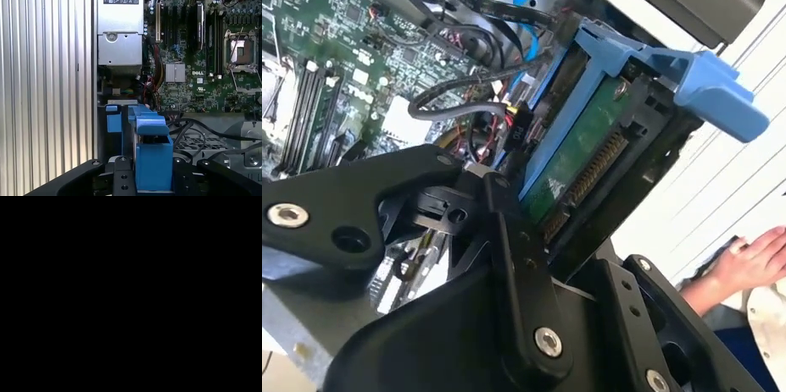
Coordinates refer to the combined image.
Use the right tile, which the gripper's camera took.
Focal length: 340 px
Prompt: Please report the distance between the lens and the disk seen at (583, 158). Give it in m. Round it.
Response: 0.11 metres

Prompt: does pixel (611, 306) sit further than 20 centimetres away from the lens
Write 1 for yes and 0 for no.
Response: 0

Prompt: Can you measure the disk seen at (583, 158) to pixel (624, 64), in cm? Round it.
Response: 3 centimetres

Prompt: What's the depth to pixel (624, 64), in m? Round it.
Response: 0.10 metres

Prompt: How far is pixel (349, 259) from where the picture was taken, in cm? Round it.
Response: 6 centimetres

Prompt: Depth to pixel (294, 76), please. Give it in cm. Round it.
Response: 34 centimetres

